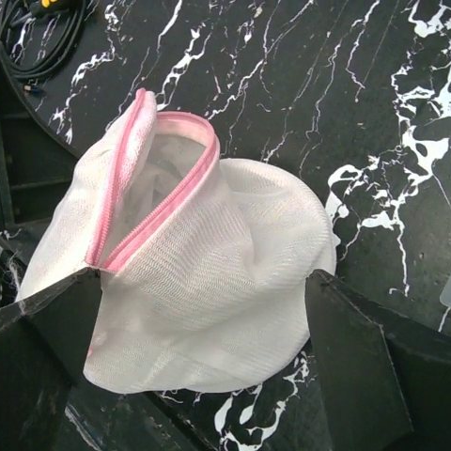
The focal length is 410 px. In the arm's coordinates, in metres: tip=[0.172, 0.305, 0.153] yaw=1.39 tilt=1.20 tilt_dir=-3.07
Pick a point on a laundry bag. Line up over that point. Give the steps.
Laundry bag: at (199, 229)
Going straight down, the gripper lands at: (233, 284)
Error right in the picture ≈ -0.002 m
Error up in the picture ≈ 0.019 m
Picture right, in the arm's axes = (cos(yaw), sin(yaw)) = (cos(1.39), sin(1.39)) = (0.180, 0.984)
Picture up, in the arm's axes = (-sin(yaw), cos(yaw)) = (-0.984, 0.180)
Move = error right · picture right + error up · picture up = -0.002 · (0.180, 0.984) + 0.019 · (-0.984, 0.180) = (-0.019, 0.001) m
Target = tip + move = (0.172, 0.305) + (-0.019, 0.001) = (0.153, 0.306) m
Distance to move = √((-0.019)² + 0.001²) = 0.019 m
Lined up before the move (within 0.02 m)? 0.019 < 0.02, so yes
